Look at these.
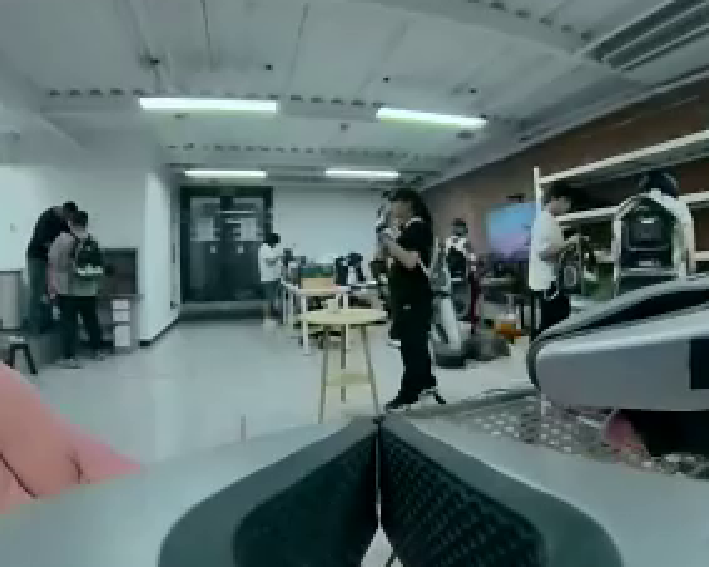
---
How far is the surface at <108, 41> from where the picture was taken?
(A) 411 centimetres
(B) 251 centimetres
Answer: B
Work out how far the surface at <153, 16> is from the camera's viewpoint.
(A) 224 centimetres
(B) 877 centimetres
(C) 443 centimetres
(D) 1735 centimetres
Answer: A
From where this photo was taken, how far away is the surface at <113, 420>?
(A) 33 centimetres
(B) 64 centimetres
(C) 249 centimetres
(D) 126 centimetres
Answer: C
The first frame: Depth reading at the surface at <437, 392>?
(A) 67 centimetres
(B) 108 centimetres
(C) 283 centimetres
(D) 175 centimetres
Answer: C
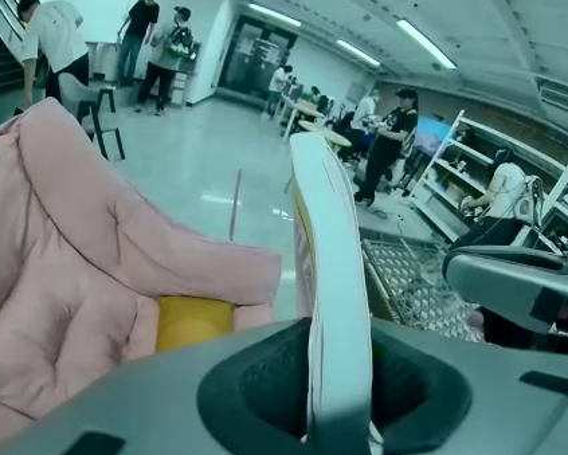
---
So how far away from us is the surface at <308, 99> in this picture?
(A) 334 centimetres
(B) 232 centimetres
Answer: A
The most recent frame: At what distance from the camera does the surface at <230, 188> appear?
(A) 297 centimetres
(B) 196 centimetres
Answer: B
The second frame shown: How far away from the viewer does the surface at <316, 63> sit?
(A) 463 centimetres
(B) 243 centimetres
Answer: A
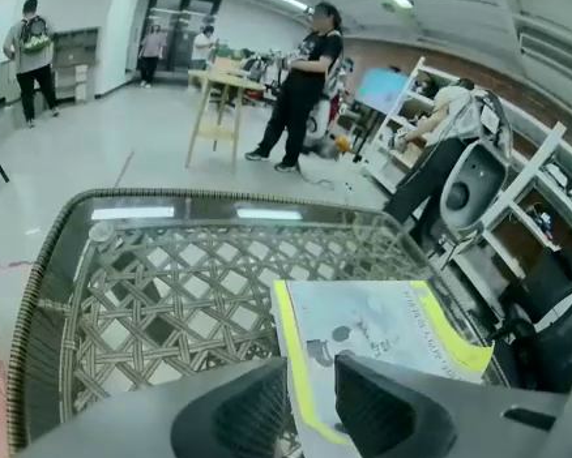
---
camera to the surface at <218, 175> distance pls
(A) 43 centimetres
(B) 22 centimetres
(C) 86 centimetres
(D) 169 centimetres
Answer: D
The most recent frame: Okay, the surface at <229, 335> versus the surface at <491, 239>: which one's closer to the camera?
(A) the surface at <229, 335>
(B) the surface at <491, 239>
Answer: A
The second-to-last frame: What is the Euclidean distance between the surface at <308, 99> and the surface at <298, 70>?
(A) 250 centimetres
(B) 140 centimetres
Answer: A
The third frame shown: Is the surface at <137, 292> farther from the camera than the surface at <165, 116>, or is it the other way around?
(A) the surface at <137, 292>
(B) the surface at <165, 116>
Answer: B
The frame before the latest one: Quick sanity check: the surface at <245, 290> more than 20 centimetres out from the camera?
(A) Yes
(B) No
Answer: A
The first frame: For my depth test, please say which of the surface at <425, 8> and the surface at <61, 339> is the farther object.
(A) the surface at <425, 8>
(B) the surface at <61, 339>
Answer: B
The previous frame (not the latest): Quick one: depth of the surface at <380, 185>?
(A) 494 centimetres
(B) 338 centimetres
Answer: B
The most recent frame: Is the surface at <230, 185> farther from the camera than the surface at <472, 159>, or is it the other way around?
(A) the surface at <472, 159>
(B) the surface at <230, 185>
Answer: B
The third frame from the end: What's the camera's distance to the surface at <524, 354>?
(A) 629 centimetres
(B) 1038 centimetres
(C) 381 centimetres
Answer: C
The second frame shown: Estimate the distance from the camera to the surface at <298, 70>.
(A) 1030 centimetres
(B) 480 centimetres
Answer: B
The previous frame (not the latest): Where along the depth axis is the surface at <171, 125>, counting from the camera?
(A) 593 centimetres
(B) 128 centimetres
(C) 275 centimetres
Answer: C
